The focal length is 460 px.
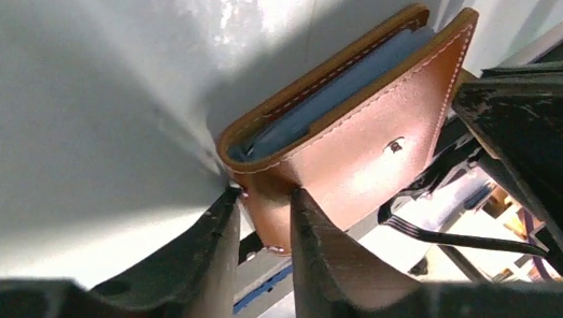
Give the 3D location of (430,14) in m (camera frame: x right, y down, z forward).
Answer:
(0.046, -0.045, 0.143)

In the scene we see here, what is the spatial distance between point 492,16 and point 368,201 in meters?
0.088

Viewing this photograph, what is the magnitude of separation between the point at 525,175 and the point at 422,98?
44mm

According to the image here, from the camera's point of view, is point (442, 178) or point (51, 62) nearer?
point (51, 62)

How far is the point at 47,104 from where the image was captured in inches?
2.90

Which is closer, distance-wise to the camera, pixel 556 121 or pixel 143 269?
pixel 143 269

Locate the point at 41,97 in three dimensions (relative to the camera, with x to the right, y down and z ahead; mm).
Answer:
(-38, -10, 72)

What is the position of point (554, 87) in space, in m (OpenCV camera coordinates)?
(0.077, -0.020, 0.132)

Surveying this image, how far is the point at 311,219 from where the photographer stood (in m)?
0.112

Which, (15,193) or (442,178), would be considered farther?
(442,178)

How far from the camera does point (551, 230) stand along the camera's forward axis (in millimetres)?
144

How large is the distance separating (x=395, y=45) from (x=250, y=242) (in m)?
0.108

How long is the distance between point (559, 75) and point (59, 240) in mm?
145

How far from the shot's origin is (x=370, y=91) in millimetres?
121

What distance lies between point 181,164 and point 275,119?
2.7cm

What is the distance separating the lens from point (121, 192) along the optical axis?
107mm

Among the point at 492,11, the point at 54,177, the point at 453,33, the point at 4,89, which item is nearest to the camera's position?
the point at 4,89

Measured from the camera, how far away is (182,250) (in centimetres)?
9.2

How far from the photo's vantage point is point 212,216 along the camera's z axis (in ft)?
0.380

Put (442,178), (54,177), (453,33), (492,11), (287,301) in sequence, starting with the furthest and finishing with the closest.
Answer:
1. (287,301)
2. (442,178)
3. (492,11)
4. (453,33)
5. (54,177)

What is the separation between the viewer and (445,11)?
0.149 meters

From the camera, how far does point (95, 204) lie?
0.341 feet
